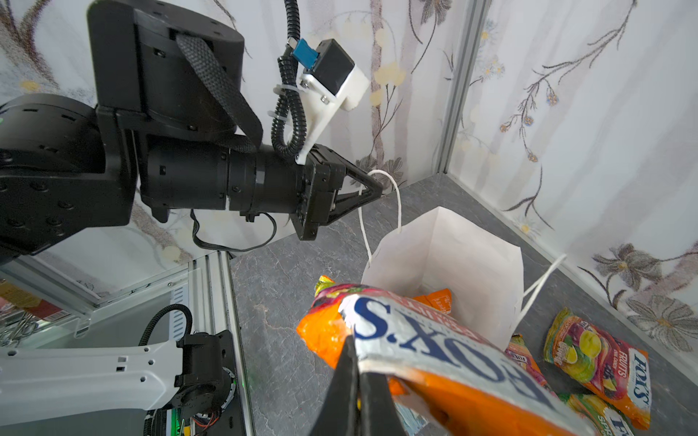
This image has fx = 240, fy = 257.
Prompt: What's the camera's distance to pixel (313, 113)? Report lengths in cm. Reply in plain English.
Response: The distance between the lens and pixel (313, 113) is 20.8 centimetres.

Prompt: What's the camera's distance to pixel (204, 312)? Report lengths in cm. Reply in plain English.
Response: The distance between the lens and pixel (204, 312) is 55.1 centimetres.

Prompt: What's the camera's distance to pixel (276, 378)? Report lengths in cm. Reply in plain English.
Response: The distance between the lens and pixel (276, 378) is 46.4 centimetres.

